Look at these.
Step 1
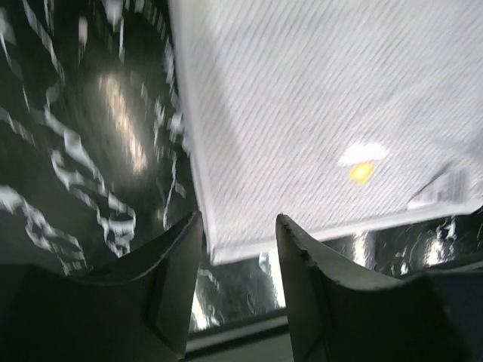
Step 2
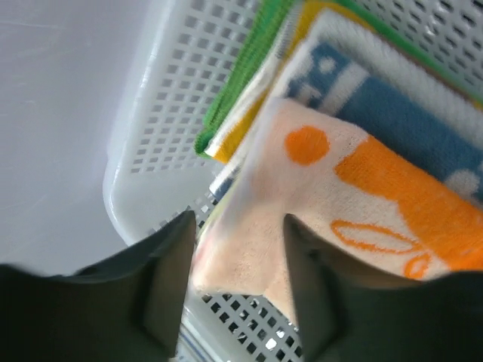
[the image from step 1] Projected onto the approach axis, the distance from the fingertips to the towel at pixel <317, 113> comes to 3 inches.
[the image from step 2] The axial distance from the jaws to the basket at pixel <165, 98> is 4 inches.
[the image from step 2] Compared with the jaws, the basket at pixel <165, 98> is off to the left.
